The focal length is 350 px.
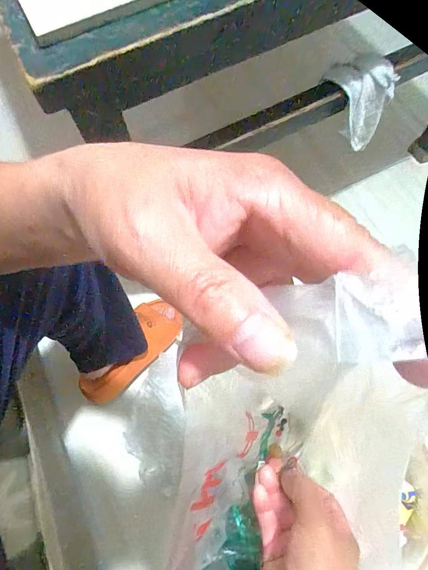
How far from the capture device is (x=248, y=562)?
0.344 m

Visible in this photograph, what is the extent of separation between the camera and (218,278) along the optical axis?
3.83 inches

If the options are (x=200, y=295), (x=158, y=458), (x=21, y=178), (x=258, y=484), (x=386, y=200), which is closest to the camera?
(x=200, y=295)

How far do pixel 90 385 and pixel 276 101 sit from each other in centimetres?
58.2

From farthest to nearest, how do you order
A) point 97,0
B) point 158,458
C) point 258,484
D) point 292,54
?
1. point 158,458
2. point 292,54
3. point 97,0
4. point 258,484

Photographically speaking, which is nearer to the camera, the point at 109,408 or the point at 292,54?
the point at 292,54

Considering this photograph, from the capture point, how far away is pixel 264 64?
0.420 m

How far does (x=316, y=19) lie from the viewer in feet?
1.256

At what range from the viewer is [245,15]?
0.331 meters

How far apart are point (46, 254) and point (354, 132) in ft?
1.730

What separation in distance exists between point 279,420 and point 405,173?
0.758 m

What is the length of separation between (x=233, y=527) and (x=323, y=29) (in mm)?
558

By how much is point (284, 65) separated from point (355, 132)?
180 mm

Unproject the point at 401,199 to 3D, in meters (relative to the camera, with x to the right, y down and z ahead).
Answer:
(0.509, -0.234, 0.949)

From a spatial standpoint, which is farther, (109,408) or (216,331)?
(109,408)

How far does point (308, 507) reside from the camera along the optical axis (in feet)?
0.864

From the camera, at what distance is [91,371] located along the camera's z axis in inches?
25.21

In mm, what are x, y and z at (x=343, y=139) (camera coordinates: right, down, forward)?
(208, -233, 560)

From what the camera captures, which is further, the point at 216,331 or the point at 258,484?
the point at 258,484

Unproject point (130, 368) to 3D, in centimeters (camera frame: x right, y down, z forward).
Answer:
(-16.1, 16.1, 67.4)

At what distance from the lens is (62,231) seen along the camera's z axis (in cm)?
15.3

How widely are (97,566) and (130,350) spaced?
38.5cm

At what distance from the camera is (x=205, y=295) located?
0.096 metres
